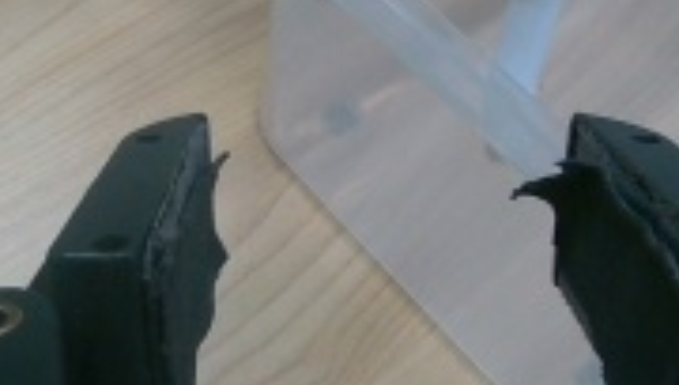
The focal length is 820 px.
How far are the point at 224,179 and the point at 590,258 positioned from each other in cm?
17.9

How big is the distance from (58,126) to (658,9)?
244mm

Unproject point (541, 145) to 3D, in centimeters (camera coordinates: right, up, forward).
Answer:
(4.2, 1.0, 17.0)

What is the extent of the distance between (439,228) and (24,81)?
14.7cm

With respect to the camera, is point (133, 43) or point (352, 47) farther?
point (133, 43)

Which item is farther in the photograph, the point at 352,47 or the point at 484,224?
the point at 484,224

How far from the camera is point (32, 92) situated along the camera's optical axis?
27.2 centimetres

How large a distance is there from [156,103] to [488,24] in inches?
5.22

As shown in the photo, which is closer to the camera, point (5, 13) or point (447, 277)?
point (447, 277)

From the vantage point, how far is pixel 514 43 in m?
0.173

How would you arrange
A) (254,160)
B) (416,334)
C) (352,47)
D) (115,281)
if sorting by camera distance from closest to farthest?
(115,281) → (352,47) → (416,334) → (254,160)

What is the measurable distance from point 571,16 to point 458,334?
15.0 cm

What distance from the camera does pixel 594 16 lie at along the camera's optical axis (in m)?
0.334

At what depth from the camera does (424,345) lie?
9.84 inches

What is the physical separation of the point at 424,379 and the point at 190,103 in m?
0.120

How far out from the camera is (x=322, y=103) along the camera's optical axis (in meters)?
0.246

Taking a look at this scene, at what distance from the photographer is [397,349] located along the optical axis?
0.248 meters

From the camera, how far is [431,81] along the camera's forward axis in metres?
0.182

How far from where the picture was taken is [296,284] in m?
0.253

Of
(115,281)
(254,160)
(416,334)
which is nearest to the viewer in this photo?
(115,281)

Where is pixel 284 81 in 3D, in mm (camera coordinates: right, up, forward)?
(-17, 34, 250)

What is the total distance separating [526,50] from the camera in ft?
0.566

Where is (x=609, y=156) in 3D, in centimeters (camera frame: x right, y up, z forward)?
(3.3, 0.4, 9.9)
